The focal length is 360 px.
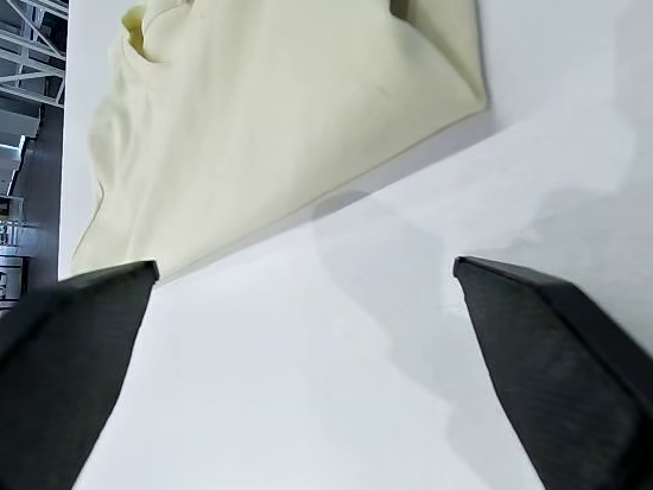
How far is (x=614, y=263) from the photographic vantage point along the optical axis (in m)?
0.083

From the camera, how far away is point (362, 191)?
0.138 meters

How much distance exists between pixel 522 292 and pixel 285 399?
0.401 ft

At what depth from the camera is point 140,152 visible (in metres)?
0.297

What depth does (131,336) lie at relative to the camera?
88mm

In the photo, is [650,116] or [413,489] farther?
[413,489]

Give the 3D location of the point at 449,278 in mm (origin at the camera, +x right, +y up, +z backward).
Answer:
(38, -10, -110)

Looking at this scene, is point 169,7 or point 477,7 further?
point 169,7

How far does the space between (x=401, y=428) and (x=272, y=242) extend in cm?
10.2

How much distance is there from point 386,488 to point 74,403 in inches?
3.92

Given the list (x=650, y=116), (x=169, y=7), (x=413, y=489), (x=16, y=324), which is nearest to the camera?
(x=16, y=324)

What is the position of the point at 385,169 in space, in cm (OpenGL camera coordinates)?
(2.1, 2.7, -13.1)

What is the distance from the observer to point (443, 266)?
112 mm

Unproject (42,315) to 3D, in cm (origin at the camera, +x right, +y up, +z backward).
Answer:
(-4.7, -1.2, -6.0)

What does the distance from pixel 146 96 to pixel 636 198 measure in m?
0.322

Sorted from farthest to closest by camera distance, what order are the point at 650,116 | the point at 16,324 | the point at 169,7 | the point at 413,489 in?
1. the point at 169,7
2. the point at 413,489
3. the point at 650,116
4. the point at 16,324

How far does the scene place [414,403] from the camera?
0.114 metres

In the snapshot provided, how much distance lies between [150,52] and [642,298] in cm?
33.5

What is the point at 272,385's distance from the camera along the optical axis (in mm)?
166

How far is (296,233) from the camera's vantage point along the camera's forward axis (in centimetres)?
16.5

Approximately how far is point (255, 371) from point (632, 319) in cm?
15.0

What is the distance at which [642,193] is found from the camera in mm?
80

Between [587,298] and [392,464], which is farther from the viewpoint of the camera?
[392,464]
